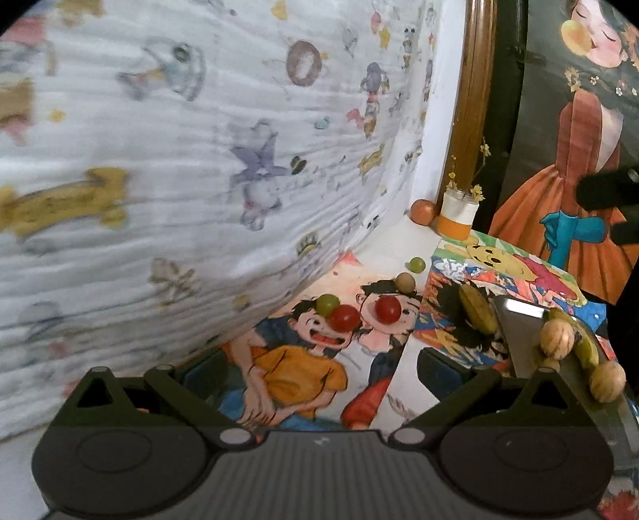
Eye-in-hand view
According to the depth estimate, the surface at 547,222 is 74.8 cm from the camera.
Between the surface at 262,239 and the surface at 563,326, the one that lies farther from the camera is the surface at 563,326.
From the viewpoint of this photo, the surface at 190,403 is 6.9 cm away.
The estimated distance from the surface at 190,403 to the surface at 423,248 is 54.7 cm.
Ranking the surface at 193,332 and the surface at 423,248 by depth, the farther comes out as the surface at 423,248.
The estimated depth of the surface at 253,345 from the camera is 25.8 cm.
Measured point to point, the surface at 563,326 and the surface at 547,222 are 66.4 cm apart.
